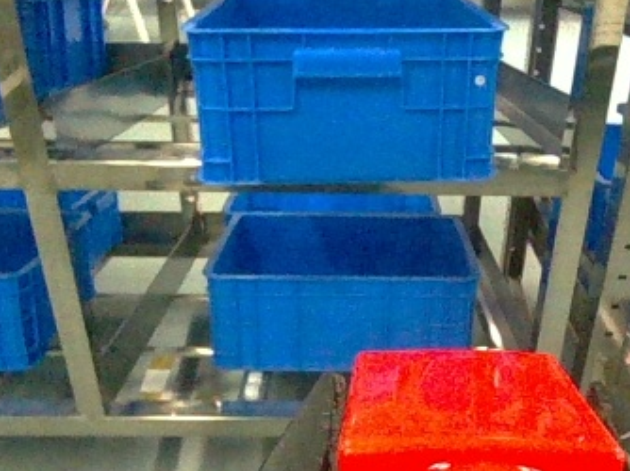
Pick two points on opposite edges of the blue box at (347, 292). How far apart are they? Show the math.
Actual size ≈ 40.7 cm
Opposite edges: (210, 292), (476, 292)
Apparent size = 476 - 210 = 266 px
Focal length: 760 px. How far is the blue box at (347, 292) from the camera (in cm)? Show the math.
Depth = focal length * actual size / apparent size = 760 * 40.7 / 266 = 116.3 cm
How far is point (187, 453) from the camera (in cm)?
141.1
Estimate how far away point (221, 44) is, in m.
0.743
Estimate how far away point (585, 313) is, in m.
1.140
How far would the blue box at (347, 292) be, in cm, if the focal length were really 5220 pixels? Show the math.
Depth = focal length * actual size / apparent size = 5220 * 40.7 / 266 = 798.7 cm
